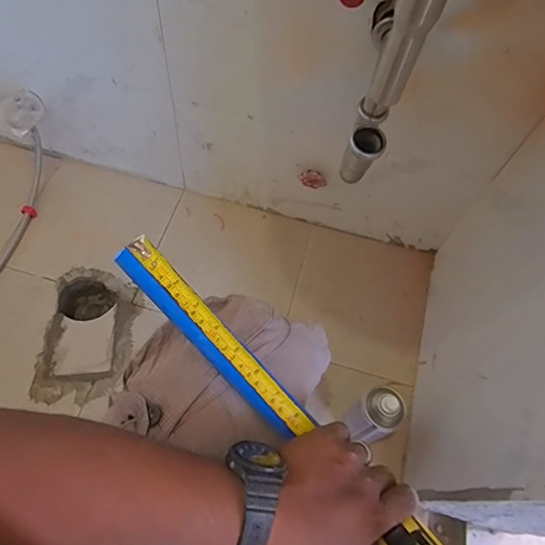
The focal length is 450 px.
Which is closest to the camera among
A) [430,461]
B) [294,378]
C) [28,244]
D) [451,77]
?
[294,378]

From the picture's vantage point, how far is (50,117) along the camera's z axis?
89.1 cm

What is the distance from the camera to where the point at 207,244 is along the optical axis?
3.107ft

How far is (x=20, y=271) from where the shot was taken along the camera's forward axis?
90.3cm

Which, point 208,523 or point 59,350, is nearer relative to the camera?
point 208,523

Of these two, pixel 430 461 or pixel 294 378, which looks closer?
pixel 294 378

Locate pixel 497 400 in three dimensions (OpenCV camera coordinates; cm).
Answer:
(26.1, 14.7, 54.2)

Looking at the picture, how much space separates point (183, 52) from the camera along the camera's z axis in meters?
0.67

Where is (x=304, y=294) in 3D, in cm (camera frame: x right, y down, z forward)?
(6.3, 4.3, 91.4)

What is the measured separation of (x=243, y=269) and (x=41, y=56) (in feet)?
1.78

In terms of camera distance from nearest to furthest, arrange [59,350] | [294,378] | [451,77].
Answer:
1. [294,378]
2. [451,77]
3. [59,350]

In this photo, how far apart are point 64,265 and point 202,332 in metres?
0.65

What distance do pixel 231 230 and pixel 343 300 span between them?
27.7 centimetres

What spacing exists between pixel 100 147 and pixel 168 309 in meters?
0.70

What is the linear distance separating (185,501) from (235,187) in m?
0.72

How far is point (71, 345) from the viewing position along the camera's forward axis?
0.84 meters

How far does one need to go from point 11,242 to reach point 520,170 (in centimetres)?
95.2

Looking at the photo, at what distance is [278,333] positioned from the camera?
1.459 ft

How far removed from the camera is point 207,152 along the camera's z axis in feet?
2.86

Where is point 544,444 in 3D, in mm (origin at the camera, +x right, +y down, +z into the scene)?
(245, 154, 426)

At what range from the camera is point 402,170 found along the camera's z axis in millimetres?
773

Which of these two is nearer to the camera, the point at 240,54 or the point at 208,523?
the point at 208,523

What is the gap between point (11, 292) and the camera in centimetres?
88.3
